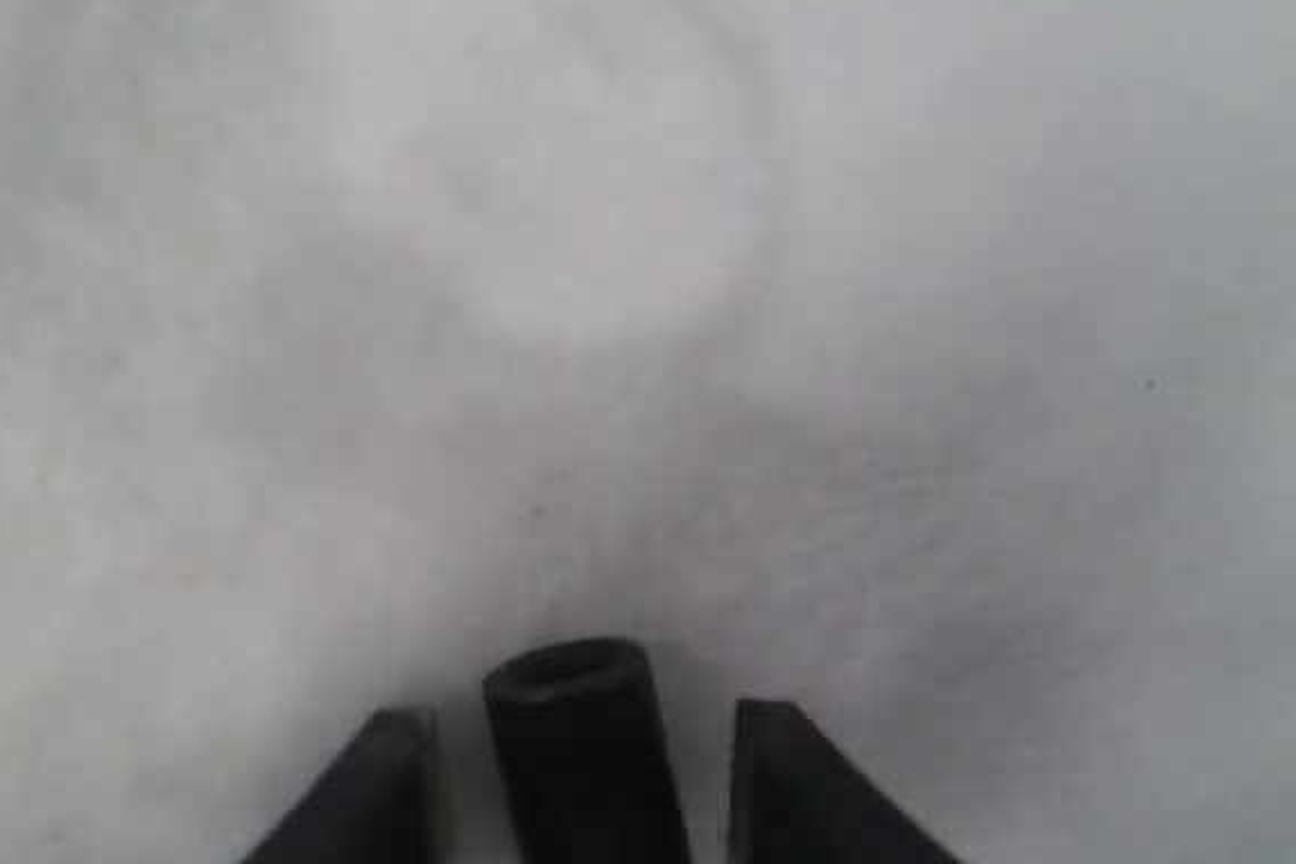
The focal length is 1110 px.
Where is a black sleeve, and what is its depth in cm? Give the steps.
Pixel: (595, 847)
Edges: (518, 844), (679, 810)
Size in pixels = √((679 - 518)² + (844 - 810)²) = 165 px
True size ≈ 1.8 cm
Depth = focal length · true size / size in pixels = 1110 · 1.8 / 165 = 12.1 cm
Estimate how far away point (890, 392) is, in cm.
13.3
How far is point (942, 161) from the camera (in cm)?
13.2
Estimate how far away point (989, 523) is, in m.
0.137
